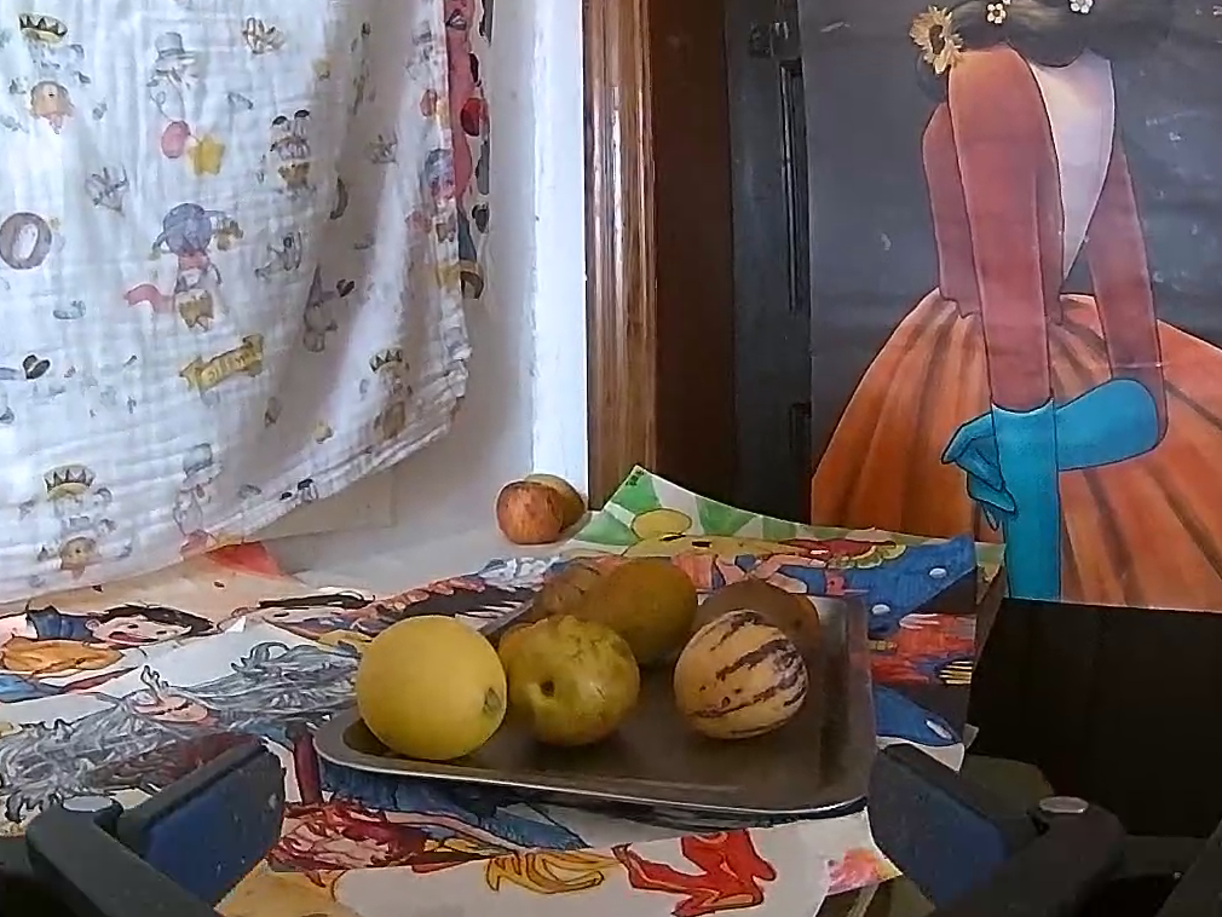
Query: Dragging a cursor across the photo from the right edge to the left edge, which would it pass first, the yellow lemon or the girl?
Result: the girl
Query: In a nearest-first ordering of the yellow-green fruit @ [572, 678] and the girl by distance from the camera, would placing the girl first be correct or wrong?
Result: wrong
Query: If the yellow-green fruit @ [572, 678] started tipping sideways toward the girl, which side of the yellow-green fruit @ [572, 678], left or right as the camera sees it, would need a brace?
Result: right
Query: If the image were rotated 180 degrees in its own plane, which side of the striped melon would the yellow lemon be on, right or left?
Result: right
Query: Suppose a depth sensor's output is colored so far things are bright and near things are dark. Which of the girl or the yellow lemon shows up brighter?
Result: the girl
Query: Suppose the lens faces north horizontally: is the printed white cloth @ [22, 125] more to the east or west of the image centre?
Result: west
